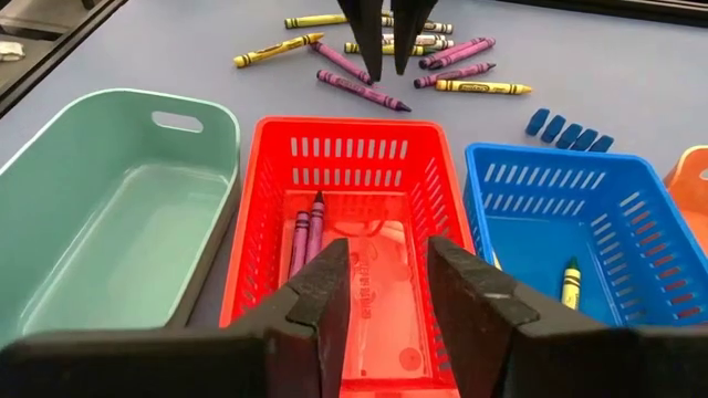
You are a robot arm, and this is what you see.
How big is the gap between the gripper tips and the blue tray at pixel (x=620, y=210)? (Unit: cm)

approx. 19.4 cm

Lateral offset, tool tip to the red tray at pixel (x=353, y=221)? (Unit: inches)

0.4 in to the left

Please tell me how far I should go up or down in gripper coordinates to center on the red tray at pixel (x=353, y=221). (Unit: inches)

1.7 in down

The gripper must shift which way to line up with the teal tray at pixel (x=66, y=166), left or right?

left

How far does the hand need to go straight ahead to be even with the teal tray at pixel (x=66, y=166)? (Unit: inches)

approx. 4.0 in

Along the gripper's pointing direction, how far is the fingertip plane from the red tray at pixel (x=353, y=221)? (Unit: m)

approx. 0.123 m

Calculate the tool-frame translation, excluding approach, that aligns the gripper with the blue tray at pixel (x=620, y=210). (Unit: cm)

15.6 cm to the right, 3.0 cm down

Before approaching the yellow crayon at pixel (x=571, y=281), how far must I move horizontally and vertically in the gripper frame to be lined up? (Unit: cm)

12.2 cm to the right, 6.8 cm down

